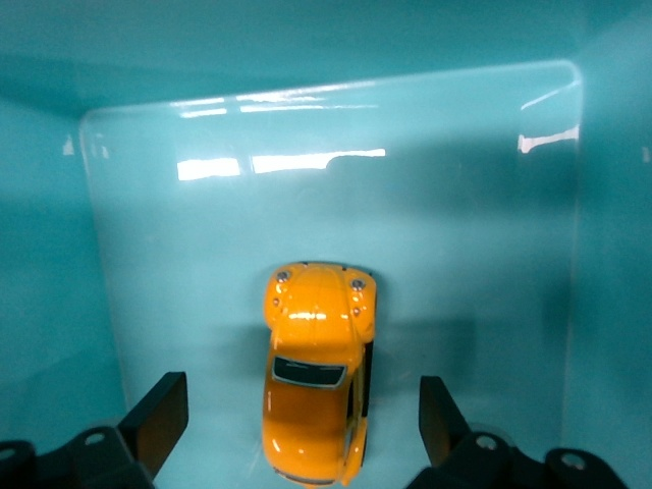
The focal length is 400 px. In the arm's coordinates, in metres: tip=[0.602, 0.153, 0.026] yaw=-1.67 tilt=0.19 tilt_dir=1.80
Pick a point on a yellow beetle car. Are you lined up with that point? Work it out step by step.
Yellow beetle car: pixel (318, 382)
Going straight down, the gripper lands at: (304, 398)
Offset right in the image ≈ 0.008 m
Offset up in the image ≈ 0.011 m
Image right, in the arm's axes = (cos(yaw), sin(yaw)) = (cos(-1.67), sin(-1.67)) = (-0.099, -0.995)
Image up, in the arm's axes = (-sin(yaw), cos(yaw)) = (0.995, -0.099)
Move = offset right × image right + offset up × image up = 0.008 × (-0.099, -0.995) + 0.011 × (0.995, -0.099) = (0.010, -0.009) m
Goal = tip + move = (0.602, 0.153) + (0.010, -0.009) = (0.612, 0.144) m
Distance to move = √(0.010² + (-0.009)²) = 0.013 m
Lined up (within 0.02 m)? 0.013 < 0.02, so yes
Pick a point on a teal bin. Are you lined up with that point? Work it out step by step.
Teal bin: pixel (469, 225)
Going straight down, the gripper lands at: (304, 398)
Offset right in the image ≈ 0.068 m
Offset up in the image ≈ 0.069 m
Image right, in the arm's axes = (cos(yaw), sin(yaw)) = (cos(-1.67), sin(-1.67)) = (-0.099, -0.995)
Image up, in the arm's axes = (-sin(yaw), cos(yaw)) = (0.995, -0.099)
Move = offset right × image right + offset up × image up = 0.068 × (-0.099, -0.995) + 0.069 × (0.995, -0.099) = (0.062, -0.074) m
Goal = tip + move = (0.602, 0.153) + (0.062, -0.074) = (0.664, 0.079) m
Distance to move = √(0.062² + (-0.074)²) = 0.097 m
Lined up (within 0.02 m)? 0.097 ≥ 0.02, so no
